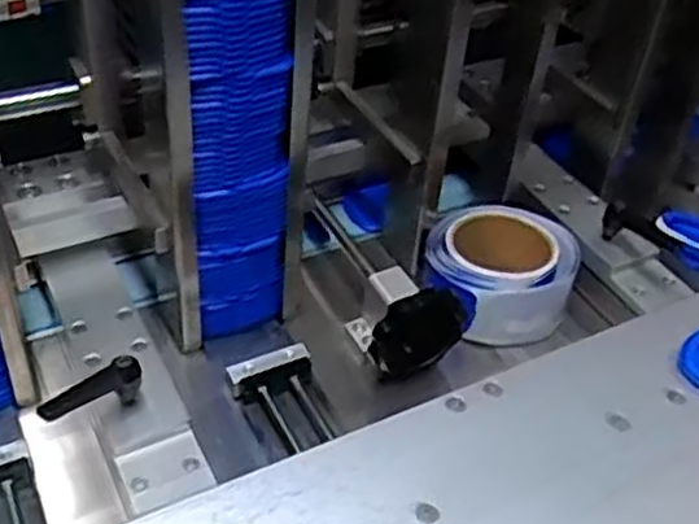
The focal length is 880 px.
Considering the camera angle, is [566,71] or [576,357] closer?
[576,357]

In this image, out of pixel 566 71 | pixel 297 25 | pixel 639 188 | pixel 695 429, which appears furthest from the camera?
pixel 639 188

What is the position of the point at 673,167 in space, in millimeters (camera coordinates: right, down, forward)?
(313, -91, 847)

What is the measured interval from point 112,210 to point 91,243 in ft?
0.10

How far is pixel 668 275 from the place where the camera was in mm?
698

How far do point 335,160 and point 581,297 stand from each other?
23.4 cm

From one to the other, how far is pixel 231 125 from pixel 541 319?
296 mm

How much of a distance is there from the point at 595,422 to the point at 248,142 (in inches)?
11.40

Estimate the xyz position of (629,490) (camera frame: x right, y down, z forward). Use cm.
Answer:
(17.2, 14.0, 54.9)

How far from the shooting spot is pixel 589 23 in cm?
83.9

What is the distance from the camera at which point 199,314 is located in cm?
62.8

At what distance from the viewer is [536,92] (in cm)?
65.3

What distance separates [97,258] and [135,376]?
0.465 feet

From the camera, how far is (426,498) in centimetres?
52.8

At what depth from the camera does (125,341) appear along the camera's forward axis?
0.59m

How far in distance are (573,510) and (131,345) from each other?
29.6 cm

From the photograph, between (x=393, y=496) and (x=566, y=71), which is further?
(x=566, y=71)

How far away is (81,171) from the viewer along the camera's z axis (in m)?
0.69

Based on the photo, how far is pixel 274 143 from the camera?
56.9 centimetres

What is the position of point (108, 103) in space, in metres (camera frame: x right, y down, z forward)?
(-0.174, -0.114, 0.626)

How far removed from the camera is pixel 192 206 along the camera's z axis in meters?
0.57

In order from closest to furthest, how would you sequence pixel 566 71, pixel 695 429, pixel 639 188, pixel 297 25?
1. pixel 297 25
2. pixel 695 429
3. pixel 566 71
4. pixel 639 188

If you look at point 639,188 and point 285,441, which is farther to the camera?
point 639,188
